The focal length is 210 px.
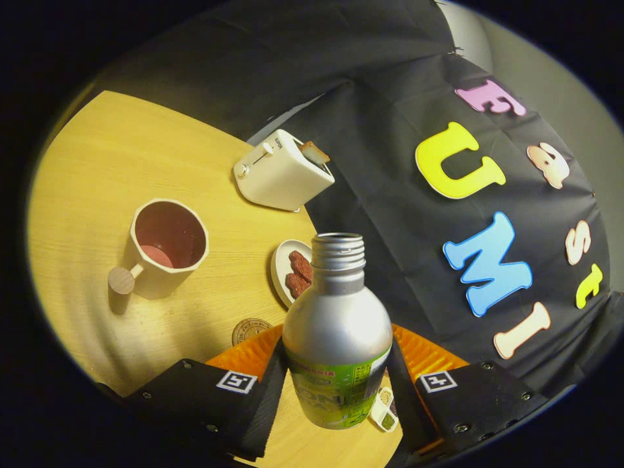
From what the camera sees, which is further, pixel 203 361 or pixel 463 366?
pixel 203 361

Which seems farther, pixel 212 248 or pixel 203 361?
pixel 212 248

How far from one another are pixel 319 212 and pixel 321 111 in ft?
1.841

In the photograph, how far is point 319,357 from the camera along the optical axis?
0.286 ft

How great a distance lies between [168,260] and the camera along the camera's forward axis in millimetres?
213

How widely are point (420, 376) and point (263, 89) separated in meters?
1.022

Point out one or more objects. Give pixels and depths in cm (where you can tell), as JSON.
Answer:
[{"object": "bottle", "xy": [337, 338], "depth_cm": 8.7}, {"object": "cup", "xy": [169, 247], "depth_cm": 21.2}, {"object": "small round coaster", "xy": [251, 331]}, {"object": "small plate", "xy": [285, 263], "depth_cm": 41.4}, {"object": "worktop", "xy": [108, 162]}, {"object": "white toaster", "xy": [280, 172], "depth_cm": 42.3}]

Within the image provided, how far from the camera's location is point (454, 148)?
600mm

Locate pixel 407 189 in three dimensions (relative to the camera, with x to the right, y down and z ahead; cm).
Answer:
(32.2, -17.9, 66.1)

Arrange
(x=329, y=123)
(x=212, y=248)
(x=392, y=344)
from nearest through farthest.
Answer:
(x=392, y=344), (x=212, y=248), (x=329, y=123)

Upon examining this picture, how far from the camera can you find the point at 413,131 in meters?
0.663

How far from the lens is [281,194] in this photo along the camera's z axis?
19.62 inches

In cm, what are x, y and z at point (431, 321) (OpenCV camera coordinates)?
(40.0, 34.5, 58.8)

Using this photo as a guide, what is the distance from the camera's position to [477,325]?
1.685 ft

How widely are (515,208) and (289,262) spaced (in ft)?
2.588

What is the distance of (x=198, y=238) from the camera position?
7.40 inches

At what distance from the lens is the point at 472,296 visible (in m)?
0.541

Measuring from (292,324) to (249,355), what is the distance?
0.034 meters
